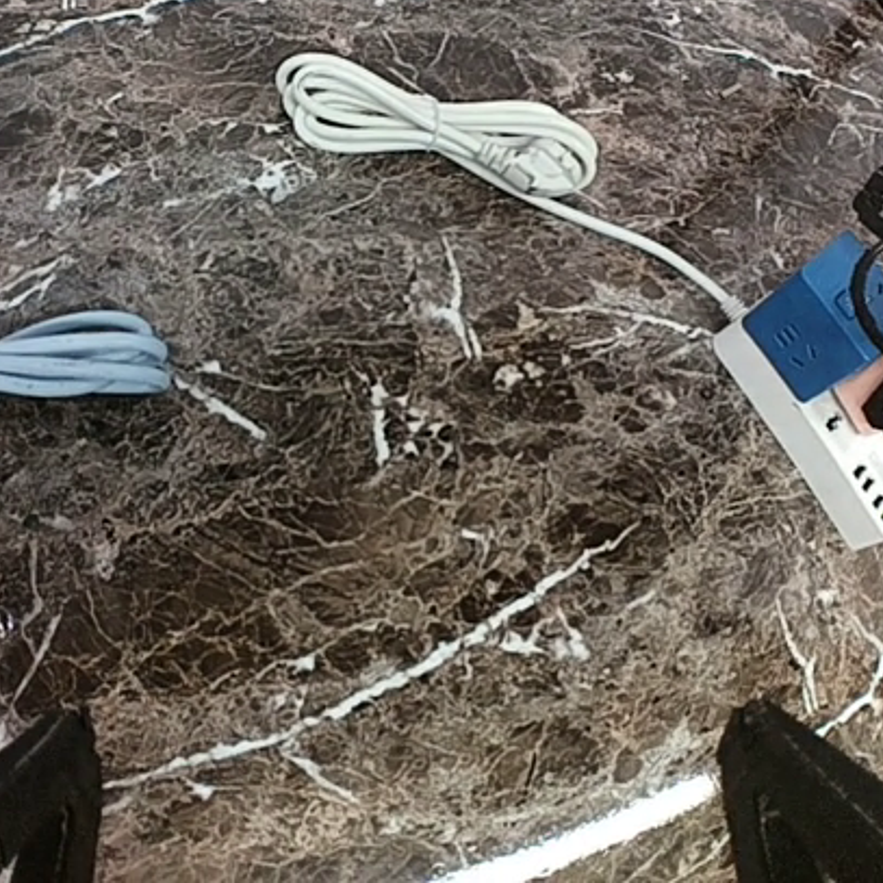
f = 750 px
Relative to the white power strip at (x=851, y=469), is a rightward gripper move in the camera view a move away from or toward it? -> Toward.
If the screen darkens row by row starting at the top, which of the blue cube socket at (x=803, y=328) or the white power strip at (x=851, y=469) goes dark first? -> The blue cube socket.
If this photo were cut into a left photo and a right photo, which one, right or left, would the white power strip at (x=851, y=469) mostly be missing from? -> Left.
